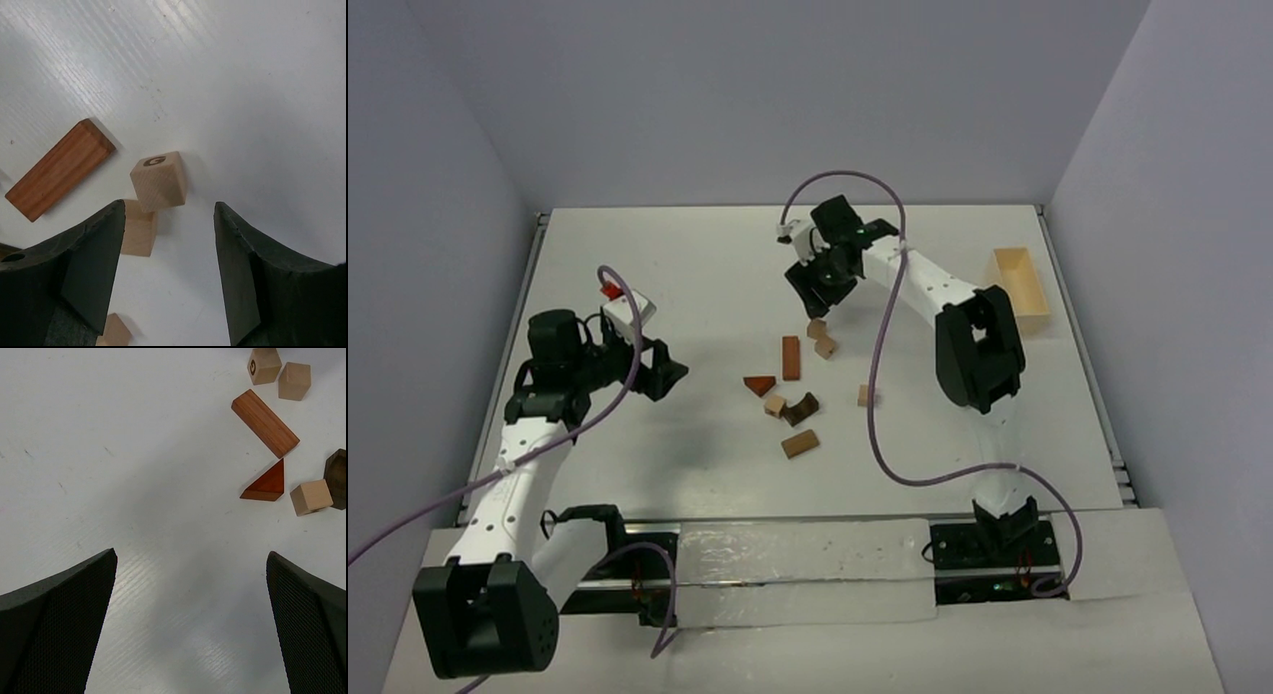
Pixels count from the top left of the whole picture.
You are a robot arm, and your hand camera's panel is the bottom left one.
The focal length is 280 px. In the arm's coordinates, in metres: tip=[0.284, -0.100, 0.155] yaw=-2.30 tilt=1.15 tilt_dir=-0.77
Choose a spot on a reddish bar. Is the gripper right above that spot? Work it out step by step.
Reddish bar: at (264, 422)
Where the gripper would land: (184, 577)
Error right in the image ≈ 0.090 m
Error up in the image ≈ 0.180 m
Image right, in the arm's axes = (cos(yaw), sin(yaw)) = (cos(-2.30), sin(-2.30)) = (-0.666, -0.746)
Image up, in the arm's axes = (-sin(yaw), cos(yaw)) = (0.746, -0.666)
Move = error right × image right + error up × image up = 0.090 × (-0.666, -0.746) + 0.180 × (0.746, -0.666) = (0.074, -0.187) m
Goal = tip + move = (0.284, -0.100) + (0.074, -0.187) = (0.358, -0.287) m
Distance to move = √(0.074² + (-0.187)²) = 0.201 m
Lined up (within 0.02 m)? 0.201 ≥ 0.02, so no
